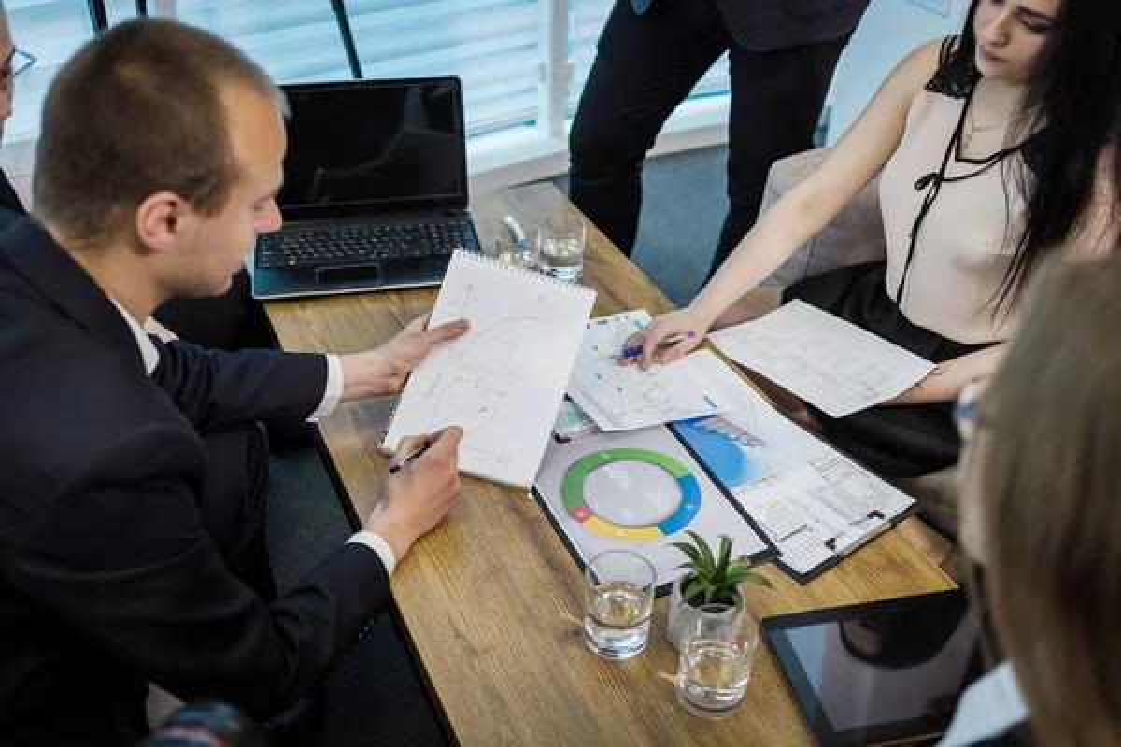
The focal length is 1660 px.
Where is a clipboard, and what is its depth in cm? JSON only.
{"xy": [834, 542], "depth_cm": 203.1}
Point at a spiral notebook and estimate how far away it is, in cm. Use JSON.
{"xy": [497, 366], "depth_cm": 220.3}
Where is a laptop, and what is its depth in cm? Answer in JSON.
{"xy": [368, 189], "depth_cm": 255.4}
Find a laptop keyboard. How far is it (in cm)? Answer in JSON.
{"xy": [363, 243], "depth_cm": 251.7}
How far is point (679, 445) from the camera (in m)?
2.160
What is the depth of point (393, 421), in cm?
216.5
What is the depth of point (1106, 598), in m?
1.399
